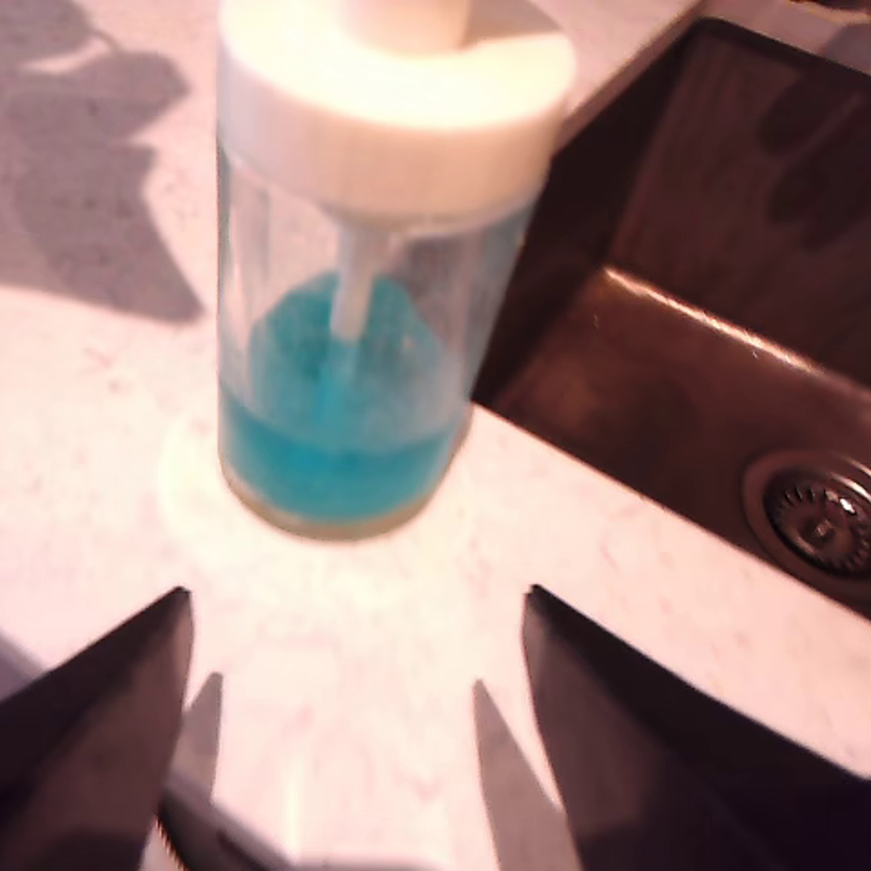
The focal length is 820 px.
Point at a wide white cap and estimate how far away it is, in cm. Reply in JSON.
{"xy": [391, 109], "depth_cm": 12.0}
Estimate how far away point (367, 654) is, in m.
0.192
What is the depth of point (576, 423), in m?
0.563
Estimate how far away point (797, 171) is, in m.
0.526
